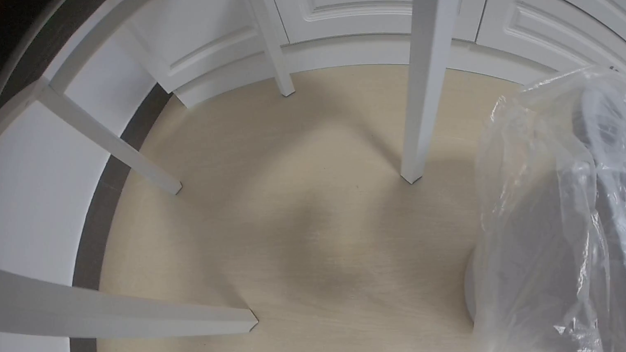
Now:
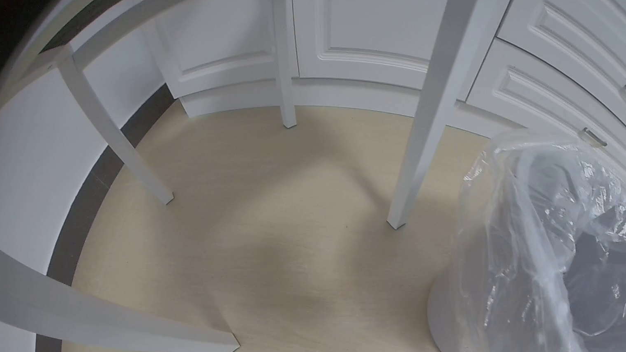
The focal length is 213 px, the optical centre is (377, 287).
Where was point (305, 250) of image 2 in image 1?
[315, 217]
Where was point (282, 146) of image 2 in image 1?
[283, 115]
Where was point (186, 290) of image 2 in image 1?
[204, 273]
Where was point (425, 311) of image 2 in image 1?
[449, 271]
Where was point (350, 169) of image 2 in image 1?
[356, 127]
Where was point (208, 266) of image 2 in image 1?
[221, 246]
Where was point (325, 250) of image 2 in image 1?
[336, 214]
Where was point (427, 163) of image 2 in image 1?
[435, 102]
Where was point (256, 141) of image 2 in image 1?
[256, 116]
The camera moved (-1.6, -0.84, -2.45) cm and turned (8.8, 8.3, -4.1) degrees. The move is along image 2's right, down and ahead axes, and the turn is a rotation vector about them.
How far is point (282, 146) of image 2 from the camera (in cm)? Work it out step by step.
Match in image 1: (283, 115)
Lens distortion: too large to triangulate
Depth by eye: about 39.2 cm
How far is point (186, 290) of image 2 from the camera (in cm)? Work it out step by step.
Match in image 1: (204, 273)
Lens distortion: too large to triangulate
Depth by eye: about 28.5 cm
